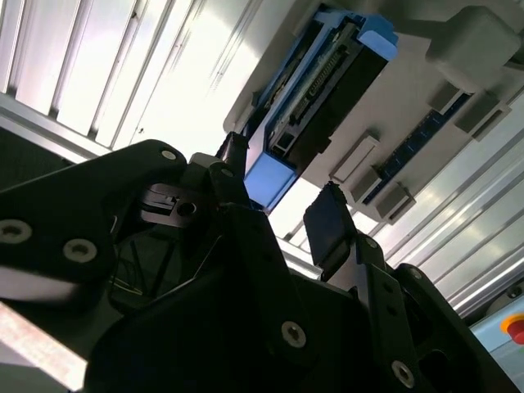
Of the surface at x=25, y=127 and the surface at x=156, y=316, the surface at x=25, y=127 is lower.
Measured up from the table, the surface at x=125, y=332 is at 10.7 inches.
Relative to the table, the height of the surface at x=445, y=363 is 10.0 inches.
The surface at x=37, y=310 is 10.7 inches above the table.
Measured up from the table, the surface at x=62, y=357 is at 10.9 inches.
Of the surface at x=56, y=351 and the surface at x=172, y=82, the surface at x=172, y=82 is lower.
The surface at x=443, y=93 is 0.6 inches above the table.
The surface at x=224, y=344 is 10.6 inches above the table.
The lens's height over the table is 12.2 inches.
